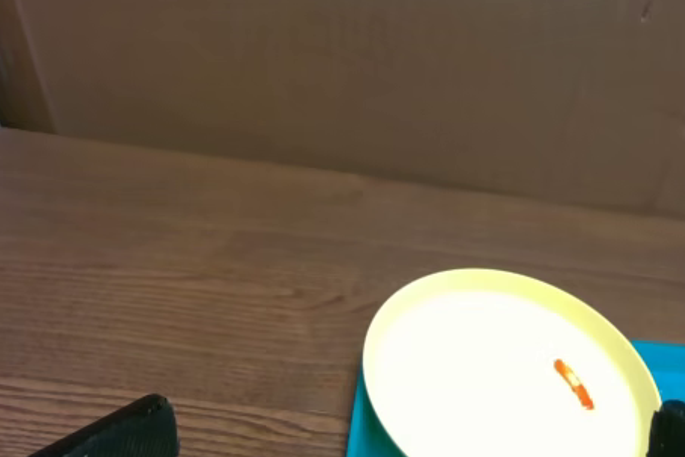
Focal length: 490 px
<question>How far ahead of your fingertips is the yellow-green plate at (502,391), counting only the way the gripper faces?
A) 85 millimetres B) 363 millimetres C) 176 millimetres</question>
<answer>C</answer>
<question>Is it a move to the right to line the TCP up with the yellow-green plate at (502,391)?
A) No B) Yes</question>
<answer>B</answer>
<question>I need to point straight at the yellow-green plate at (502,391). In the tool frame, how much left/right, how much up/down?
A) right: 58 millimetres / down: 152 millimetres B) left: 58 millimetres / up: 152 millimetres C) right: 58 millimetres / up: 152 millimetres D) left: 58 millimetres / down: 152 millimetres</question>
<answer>A</answer>
